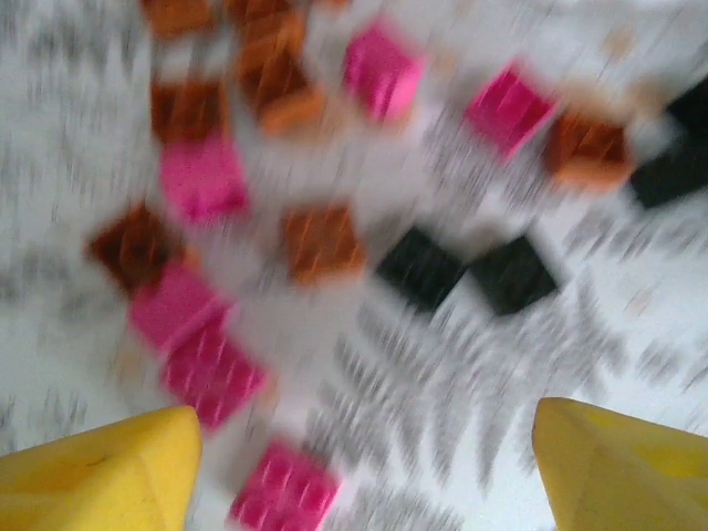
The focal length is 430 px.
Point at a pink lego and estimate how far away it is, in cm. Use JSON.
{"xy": [382, 69], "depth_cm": 18.9}
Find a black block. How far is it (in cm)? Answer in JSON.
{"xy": [418, 268], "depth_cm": 18.2}
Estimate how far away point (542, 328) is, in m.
0.202
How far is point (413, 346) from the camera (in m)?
0.194
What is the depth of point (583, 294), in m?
0.207
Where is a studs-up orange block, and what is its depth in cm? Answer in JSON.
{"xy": [323, 243], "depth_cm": 17.9}
